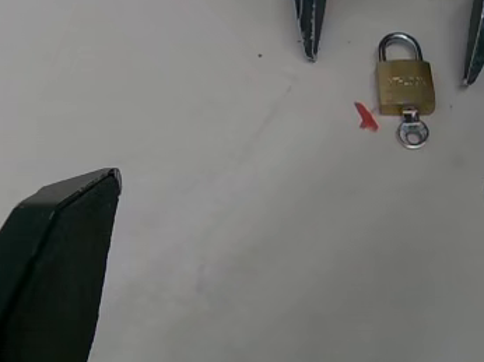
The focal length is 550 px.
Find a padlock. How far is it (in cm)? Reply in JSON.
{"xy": [403, 78], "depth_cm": 22.9}
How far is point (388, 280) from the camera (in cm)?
19.0
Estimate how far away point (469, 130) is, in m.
0.220
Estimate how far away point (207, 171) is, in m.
0.222
